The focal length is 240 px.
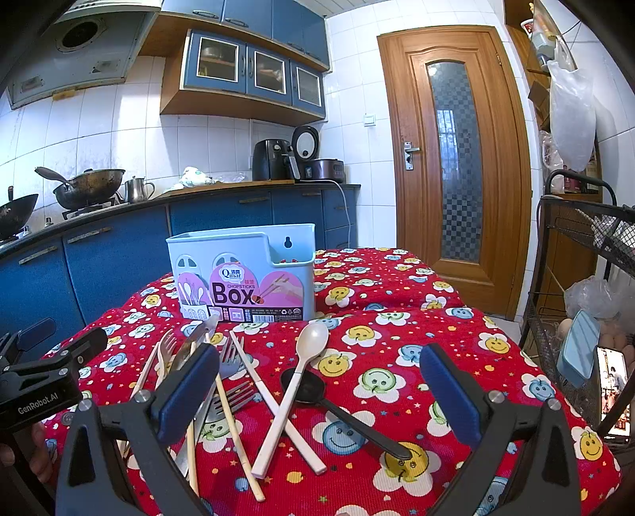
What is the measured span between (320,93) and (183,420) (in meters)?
1.943

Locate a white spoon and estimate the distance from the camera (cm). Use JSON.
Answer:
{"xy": [295, 386], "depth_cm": 16.0}

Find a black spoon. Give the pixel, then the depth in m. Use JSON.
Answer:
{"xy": [317, 391], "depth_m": 0.162}

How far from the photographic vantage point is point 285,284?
0.898ft

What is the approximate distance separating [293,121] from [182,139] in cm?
83.1

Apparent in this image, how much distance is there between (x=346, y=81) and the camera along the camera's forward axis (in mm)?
1333

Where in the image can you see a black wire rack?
(587, 227)

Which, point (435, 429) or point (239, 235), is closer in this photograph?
point (435, 429)

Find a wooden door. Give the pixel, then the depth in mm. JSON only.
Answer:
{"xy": [456, 159], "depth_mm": 1130}

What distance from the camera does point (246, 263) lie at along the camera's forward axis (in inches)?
10.43

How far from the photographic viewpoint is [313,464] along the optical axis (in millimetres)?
105

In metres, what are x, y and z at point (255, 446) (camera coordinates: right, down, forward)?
(-0.039, 0.106, 0.121)

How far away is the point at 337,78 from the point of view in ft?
4.444

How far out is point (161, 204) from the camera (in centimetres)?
64.1

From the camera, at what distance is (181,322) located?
0.926 ft

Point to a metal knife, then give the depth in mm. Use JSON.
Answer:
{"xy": [210, 325], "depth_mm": 264}

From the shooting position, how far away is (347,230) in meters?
1.562

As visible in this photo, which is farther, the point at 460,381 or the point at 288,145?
the point at 288,145

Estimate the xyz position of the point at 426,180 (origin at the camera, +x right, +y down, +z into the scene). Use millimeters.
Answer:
(644, -569, 1276)

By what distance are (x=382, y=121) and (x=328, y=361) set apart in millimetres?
1601

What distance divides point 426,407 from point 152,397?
15.9cm
